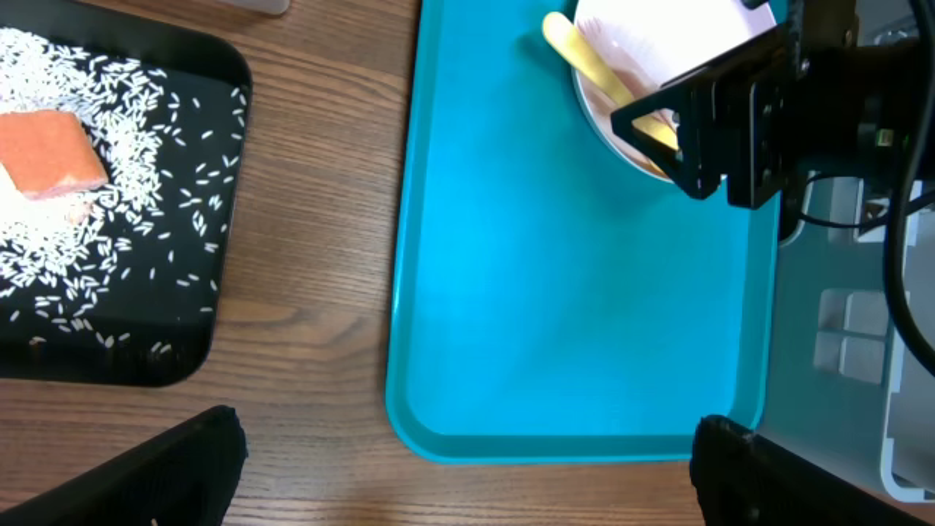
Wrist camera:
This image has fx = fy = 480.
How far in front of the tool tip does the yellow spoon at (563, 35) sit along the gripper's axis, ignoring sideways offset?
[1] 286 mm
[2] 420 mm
[1] 286 mm
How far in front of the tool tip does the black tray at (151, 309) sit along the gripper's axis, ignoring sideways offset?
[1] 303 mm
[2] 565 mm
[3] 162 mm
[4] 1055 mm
[3] 162 mm
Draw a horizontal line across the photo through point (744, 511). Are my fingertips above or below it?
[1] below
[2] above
[2] above
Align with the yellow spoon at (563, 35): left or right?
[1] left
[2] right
[2] right
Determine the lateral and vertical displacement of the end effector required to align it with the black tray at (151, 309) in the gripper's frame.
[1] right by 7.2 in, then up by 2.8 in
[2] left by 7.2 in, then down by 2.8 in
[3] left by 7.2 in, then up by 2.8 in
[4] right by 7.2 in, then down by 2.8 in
[2] left by 7.2 in, then down by 2.8 in
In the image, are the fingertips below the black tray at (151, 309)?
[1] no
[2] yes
[2] yes
